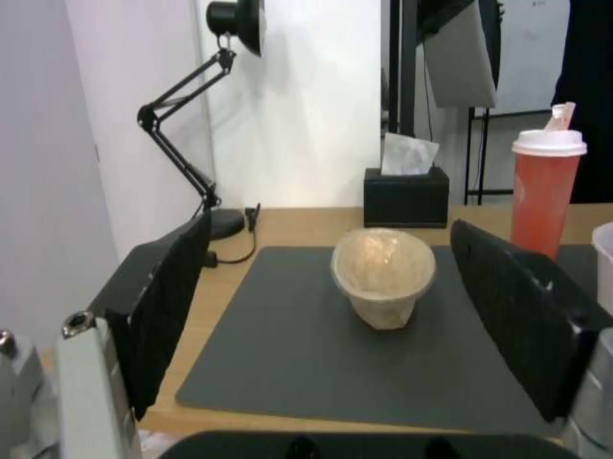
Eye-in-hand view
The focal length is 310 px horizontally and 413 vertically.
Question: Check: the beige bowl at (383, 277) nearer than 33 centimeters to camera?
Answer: No

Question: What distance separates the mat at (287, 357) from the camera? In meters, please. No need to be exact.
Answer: 0.42 meters

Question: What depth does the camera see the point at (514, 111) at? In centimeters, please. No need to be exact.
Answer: 253 centimeters

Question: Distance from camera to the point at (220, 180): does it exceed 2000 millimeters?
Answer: No

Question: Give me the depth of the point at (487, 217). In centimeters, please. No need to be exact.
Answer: 80 centimeters

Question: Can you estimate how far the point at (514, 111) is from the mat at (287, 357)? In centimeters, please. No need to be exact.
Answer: 287 centimeters

